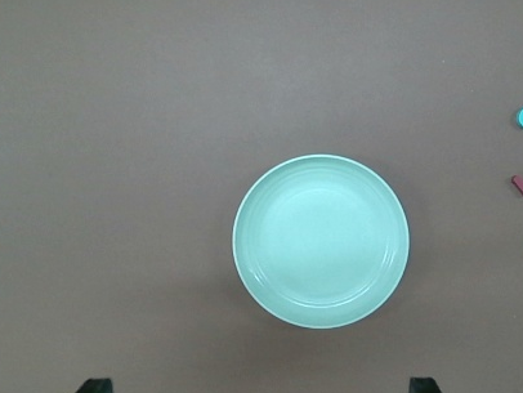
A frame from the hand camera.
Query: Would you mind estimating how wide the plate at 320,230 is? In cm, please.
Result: 19.6 cm
